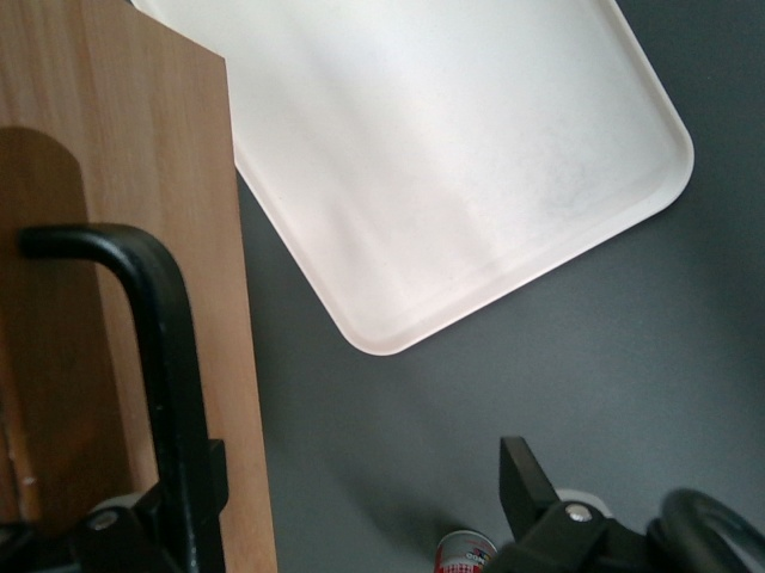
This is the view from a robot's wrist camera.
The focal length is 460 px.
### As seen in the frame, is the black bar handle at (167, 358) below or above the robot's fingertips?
Above.

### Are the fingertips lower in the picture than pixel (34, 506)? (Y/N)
N.

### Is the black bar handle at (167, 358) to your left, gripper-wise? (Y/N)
Y.

